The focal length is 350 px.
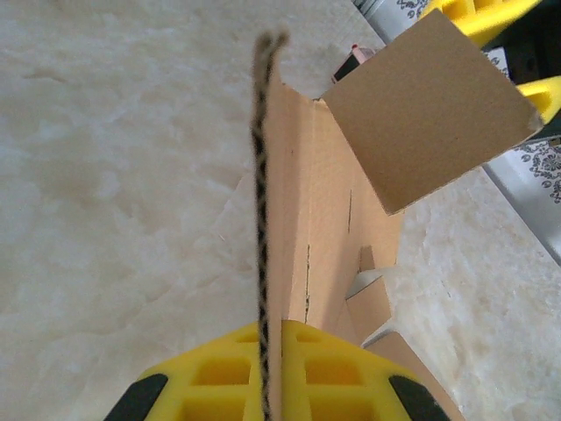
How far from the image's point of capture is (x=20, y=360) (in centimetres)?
18.7

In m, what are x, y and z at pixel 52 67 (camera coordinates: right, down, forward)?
(-0.181, -0.119, 0.277)

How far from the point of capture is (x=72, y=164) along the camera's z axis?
0.249m

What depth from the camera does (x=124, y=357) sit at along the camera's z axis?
0.212 m

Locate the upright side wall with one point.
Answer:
(288,218)

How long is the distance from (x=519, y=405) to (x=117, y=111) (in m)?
0.508

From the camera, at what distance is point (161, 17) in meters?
0.369

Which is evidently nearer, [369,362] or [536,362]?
[369,362]

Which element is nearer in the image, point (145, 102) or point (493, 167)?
point (145, 102)

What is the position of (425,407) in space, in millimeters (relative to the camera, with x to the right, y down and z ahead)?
(24, 31, 55)

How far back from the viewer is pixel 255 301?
27.5 cm

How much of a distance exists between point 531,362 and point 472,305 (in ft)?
0.350

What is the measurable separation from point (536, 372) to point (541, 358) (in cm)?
2.9

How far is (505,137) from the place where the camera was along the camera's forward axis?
11.5 cm

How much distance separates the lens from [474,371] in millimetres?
365

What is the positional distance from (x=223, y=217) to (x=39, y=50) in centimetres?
20.2

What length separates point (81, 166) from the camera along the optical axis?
0.253m

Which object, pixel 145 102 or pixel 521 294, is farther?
pixel 521 294
